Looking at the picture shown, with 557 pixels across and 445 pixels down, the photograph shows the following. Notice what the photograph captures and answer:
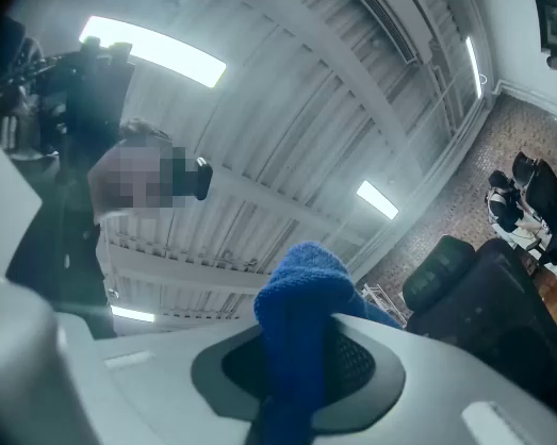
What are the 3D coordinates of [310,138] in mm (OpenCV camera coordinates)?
(349, -975, 1738)

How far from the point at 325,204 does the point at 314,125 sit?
115.2 centimetres

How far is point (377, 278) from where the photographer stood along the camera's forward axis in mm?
2769

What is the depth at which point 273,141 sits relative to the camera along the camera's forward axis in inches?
65.69

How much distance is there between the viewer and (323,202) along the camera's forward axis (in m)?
2.340

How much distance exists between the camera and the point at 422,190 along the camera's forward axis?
6.964 feet

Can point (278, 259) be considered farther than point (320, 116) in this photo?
Yes

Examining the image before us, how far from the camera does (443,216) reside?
6.323 ft

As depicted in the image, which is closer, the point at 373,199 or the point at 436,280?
the point at 436,280

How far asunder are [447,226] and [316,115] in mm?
2707

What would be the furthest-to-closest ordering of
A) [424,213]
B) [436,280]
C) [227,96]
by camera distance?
[424,213] > [227,96] > [436,280]

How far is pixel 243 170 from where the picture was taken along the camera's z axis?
1.772 metres

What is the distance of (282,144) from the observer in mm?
1712

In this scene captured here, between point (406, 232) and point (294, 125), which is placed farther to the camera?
point (406, 232)

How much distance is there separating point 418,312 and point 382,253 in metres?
2.753

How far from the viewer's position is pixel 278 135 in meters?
1.645

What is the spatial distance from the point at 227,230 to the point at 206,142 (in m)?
1.132

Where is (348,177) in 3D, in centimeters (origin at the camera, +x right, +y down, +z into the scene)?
(100.9, -67.6, 217.2)

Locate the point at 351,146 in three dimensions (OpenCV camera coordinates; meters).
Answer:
(0.943, -1.027, 1.893)

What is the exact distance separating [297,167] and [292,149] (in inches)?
9.32

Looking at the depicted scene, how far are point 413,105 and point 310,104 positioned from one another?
1.651 metres

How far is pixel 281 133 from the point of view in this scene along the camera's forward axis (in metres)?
1.638

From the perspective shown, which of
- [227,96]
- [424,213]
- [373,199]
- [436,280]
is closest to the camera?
[436,280]
